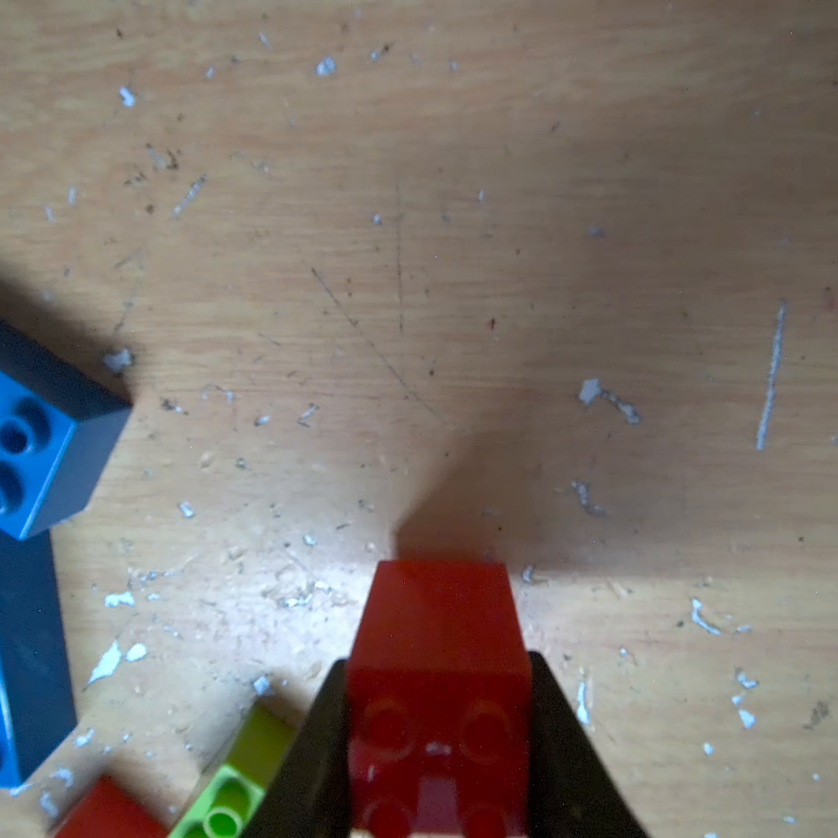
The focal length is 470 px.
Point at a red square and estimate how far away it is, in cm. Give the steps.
Pixel: (438, 665)
Opposite edges: (348, 698), (529, 698)
Span in the image = 529 − 348 = 181 px
True span ≈ 2.9 cm
Distance = focal length × true span ÷ span in the image = 470 × 2.9 ÷ 181 = 7.5 cm
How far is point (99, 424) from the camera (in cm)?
10.9
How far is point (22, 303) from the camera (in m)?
0.116
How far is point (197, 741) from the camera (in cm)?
13.5
